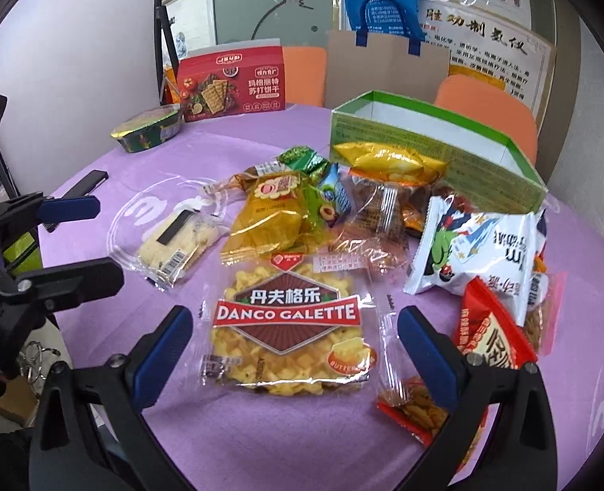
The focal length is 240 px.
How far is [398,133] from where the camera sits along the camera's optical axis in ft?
0.75

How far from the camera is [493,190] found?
0.669 feet

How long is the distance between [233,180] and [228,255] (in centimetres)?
12.6

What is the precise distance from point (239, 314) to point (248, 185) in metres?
0.14

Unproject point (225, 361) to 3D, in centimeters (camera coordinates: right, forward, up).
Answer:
(-3.8, 10.9, -5.9)

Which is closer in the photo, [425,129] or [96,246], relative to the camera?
[96,246]

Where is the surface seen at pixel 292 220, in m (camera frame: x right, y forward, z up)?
(-0.006, 0.156, 0.016)

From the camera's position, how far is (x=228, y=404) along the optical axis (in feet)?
0.37

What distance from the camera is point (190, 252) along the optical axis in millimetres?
178

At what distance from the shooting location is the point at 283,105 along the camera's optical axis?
0.46m

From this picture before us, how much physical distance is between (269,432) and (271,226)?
0.13m

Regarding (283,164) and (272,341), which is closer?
(272,341)

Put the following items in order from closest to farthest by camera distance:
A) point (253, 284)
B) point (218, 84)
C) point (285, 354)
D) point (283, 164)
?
point (285, 354) → point (253, 284) → point (283, 164) → point (218, 84)

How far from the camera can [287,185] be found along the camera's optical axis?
173mm

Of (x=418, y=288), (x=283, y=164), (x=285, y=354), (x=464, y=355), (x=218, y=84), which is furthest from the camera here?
(x=218, y=84)

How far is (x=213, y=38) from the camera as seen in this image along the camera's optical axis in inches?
42.06

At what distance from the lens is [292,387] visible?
102 mm

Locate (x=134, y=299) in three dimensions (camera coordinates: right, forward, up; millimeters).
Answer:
(-133, 157, -44)

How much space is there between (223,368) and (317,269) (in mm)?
77

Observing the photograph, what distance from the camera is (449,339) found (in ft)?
0.25

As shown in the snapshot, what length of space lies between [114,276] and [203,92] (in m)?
0.48

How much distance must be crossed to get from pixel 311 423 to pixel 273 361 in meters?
0.05

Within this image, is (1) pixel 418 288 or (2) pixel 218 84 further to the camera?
(2) pixel 218 84
